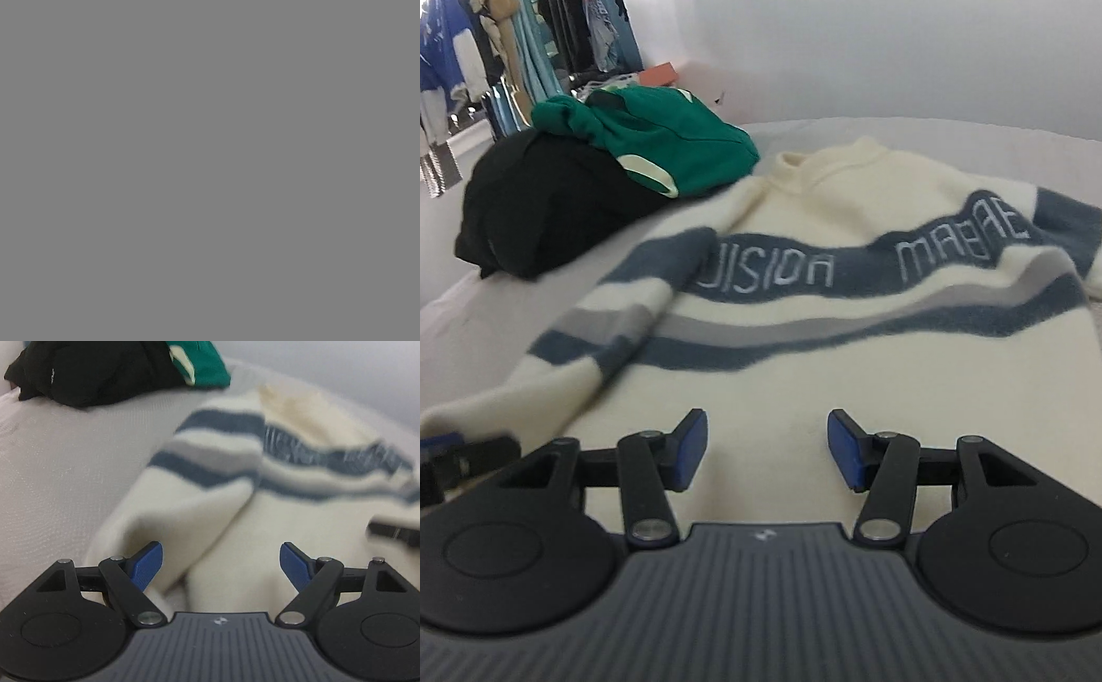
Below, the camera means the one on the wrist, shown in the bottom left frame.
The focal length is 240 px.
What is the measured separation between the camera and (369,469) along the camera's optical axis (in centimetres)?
38.7

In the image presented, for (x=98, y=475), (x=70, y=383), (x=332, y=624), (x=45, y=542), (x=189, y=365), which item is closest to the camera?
(x=332, y=624)

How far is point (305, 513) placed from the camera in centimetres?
28.6

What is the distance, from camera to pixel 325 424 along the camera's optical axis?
0.456 m

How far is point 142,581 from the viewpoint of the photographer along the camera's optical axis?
0.111 metres

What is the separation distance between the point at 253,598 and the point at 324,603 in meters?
0.142

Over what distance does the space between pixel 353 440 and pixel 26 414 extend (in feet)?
2.324

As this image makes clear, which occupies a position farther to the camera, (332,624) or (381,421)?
(381,421)

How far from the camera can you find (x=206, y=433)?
1.053ft

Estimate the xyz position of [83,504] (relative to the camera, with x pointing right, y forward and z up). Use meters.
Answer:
(-0.146, 0.255, 0.006)

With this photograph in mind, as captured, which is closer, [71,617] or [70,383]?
[71,617]

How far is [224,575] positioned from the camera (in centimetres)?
21.7

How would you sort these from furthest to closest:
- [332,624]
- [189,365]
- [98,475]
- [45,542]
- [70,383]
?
[189,365] → [70,383] → [98,475] → [45,542] → [332,624]

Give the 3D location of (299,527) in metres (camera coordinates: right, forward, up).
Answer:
(0.103, 0.270, -0.020)

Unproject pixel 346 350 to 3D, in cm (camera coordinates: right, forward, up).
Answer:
(91.7, 119.3, 108.7)

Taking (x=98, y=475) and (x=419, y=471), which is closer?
(x=98, y=475)

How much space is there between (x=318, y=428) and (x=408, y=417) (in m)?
1.579

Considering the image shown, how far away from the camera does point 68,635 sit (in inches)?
2.03

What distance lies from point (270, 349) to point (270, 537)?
1704 millimetres

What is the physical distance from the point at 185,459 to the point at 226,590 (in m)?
0.159

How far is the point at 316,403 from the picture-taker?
1.600ft

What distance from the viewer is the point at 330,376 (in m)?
1.368

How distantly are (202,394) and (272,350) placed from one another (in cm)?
132.6
